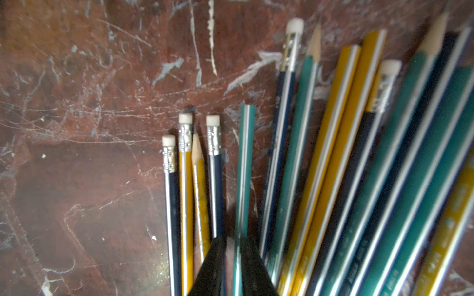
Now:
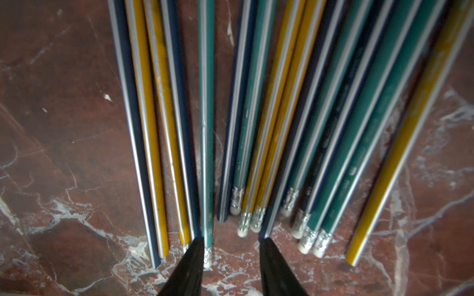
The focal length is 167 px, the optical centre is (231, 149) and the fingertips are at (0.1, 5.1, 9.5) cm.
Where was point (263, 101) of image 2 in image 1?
[287, 248]
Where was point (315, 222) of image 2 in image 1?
out of view
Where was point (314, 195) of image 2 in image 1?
out of view
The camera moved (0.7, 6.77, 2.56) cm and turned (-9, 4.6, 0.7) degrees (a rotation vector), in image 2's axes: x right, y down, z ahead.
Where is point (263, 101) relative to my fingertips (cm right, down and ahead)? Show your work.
Same point in image 1: (287, 248)
Lens distortion: small, but non-square pixels can throw off triangulation
Estimated depth ≈ 8.6 cm
Right of the camera ≈ 1.6 cm
Down from the camera ≈ -2.3 cm
From the fingertips = (right, down, depth) - fingertips = (1.6, -2.3, 8.6) - (0.1, 5.1, 9.5) = (1.5, -7.4, -0.9) cm
Between the fingers? no
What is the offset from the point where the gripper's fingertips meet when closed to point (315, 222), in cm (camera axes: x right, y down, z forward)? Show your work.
Same point in image 1: out of view, so can't triangulate
Estimated depth ≈ 9.9 cm
Right of the camera ≈ 5.0 cm
Down from the camera ≈ 4.1 cm
From the fingertips = (right, down, depth) - fingertips = (5.0, 4.1, 9.9) - (0.1, 5.1, 9.5) = (4.9, -1.0, 0.4) cm
Between the fingers? maybe
